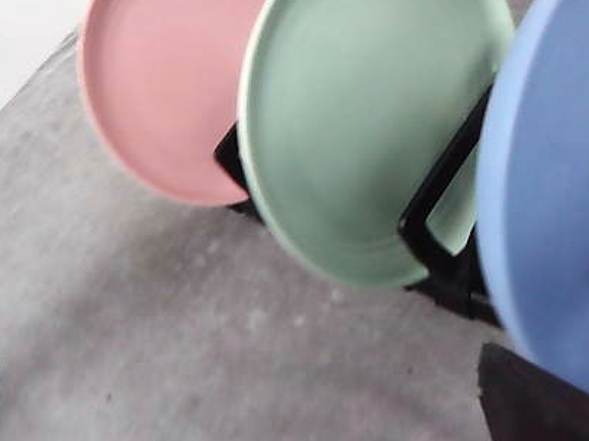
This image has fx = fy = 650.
Prompt: Is the gripper going to be short of the blue plate at <583, 145> even after moving 11cm in the direction it points? (Y/N)
Response: Y

Prompt: how far is the green plate at <380, 36> in front of gripper along the direction its pointing
(in centimeters)
Response: 27.6cm

Prompt: lateral delta fingertips to the blue plate at <583, 145>
(in centimeters)
Response: right: 14.8cm

Prompt: Hey, is the hand aimed at the pink plate at <171, 16> to within about 3.3cm? (Y/N)
Response: N

Prompt: Along the direction of approach, how far does the pink plate at <171, 16> lie ahead of the tips (centimeters)?
Response: 39.4cm

Prompt: Should the arm shift up or down, in the image from its camera, to be aimed at the green plate at <380, 36>?
Response: up

Prompt: left or right of the gripper, the green plate at <380, 36>?
Response: right

